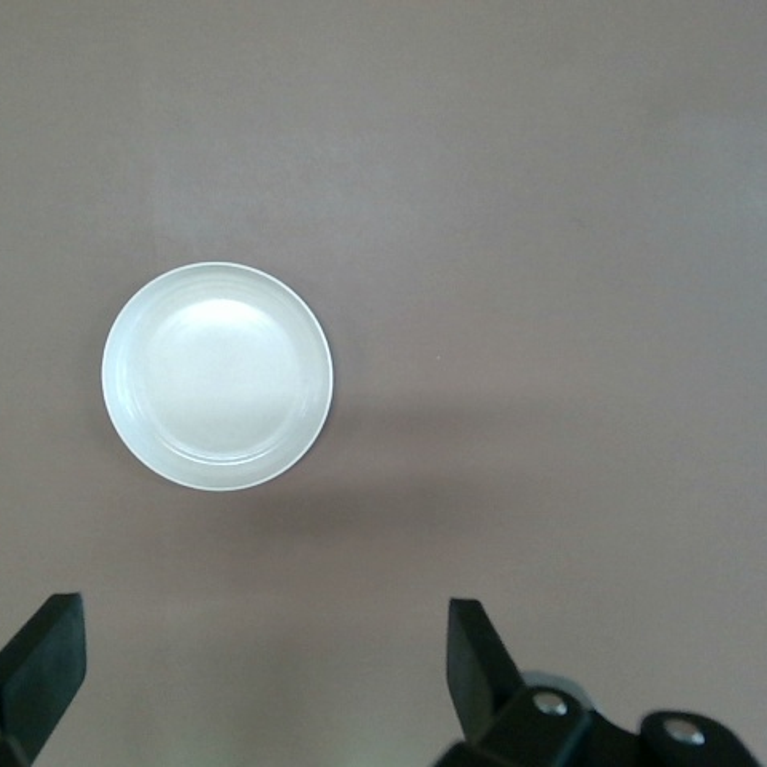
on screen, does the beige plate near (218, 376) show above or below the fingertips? above
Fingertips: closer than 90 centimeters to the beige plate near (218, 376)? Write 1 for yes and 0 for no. 1
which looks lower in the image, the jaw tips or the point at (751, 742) the point at (751, 742)
